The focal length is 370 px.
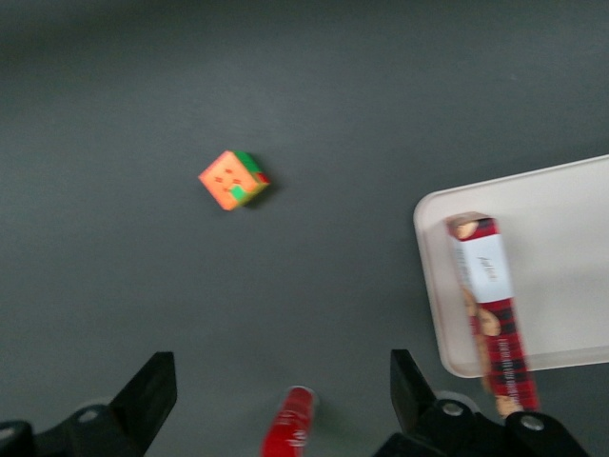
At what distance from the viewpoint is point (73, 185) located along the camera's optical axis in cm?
57.7

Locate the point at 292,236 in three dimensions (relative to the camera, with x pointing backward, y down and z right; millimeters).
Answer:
(-531, 4, -21)

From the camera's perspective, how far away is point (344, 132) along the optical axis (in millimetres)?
491

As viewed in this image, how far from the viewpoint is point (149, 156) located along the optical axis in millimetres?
546

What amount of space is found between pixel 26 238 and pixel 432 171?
0.652 metres

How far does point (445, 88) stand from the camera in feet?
1.506

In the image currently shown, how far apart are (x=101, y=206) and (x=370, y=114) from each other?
0.432 metres

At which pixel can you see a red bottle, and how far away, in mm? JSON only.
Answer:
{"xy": [290, 427], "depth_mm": 492}

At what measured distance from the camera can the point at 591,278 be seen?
47.0 cm

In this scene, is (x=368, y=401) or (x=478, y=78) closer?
(x=478, y=78)

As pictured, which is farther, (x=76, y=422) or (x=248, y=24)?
(x=248, y=24)

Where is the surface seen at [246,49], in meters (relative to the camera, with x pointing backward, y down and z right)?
(-0.492, -0.246, -0.081)

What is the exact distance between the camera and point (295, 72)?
0.487m

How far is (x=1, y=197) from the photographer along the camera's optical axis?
60.4cm

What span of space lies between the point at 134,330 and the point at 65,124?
34.2 cm

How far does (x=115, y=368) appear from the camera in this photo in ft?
2.071

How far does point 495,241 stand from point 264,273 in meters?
0.312

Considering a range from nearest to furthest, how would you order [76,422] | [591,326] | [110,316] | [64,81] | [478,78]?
[76,422], [478,78], [591,326], [64,81], [110,316]
